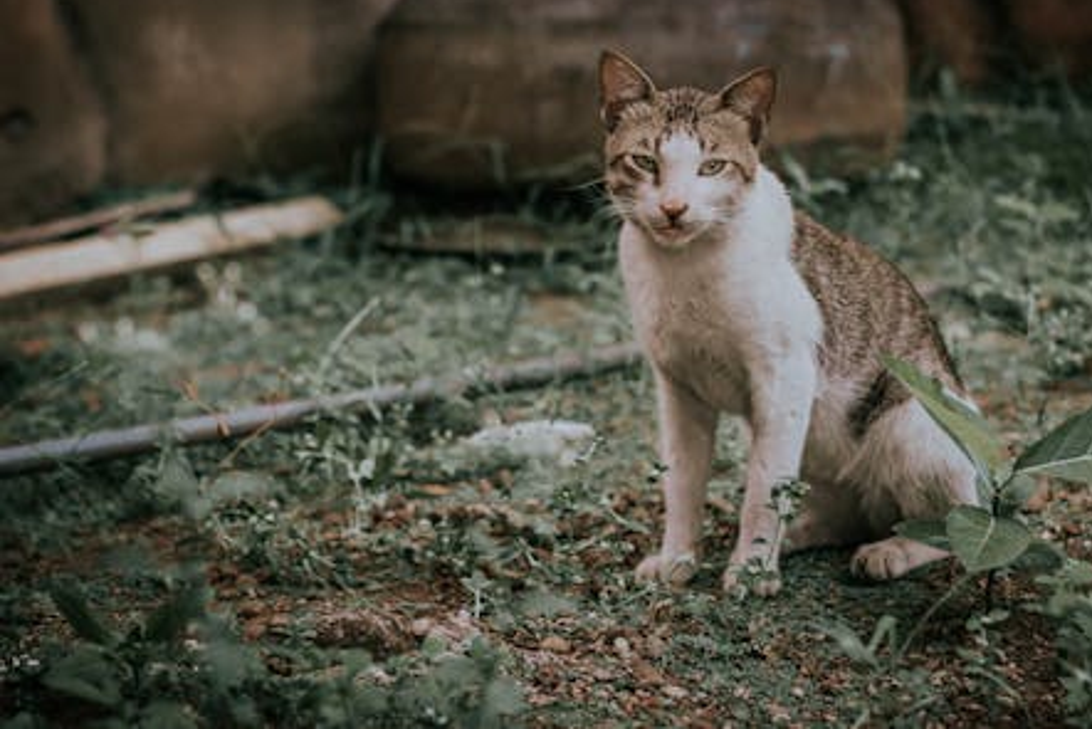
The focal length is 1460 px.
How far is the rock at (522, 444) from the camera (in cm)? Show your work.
Edges: (470, 435), (591, 444)
True size ≈ 29.2 cm
Size in pixels = √((591 - 470)² + (444 - 435)²) = 121 px
Distance = focal length · true size / size in pixels = 1460 · 29.2 / 121 = 352.3 cm
